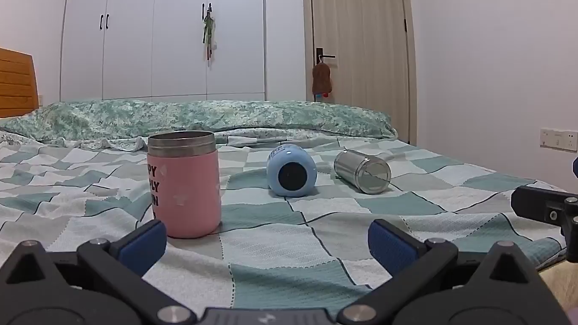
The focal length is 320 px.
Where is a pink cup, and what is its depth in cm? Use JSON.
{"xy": [183, 168], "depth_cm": 32.7}
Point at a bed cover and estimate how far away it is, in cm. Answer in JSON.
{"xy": [275, 252], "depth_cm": 29.5}
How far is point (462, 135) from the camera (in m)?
1.887
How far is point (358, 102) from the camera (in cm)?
240.3
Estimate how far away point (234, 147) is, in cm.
107.6
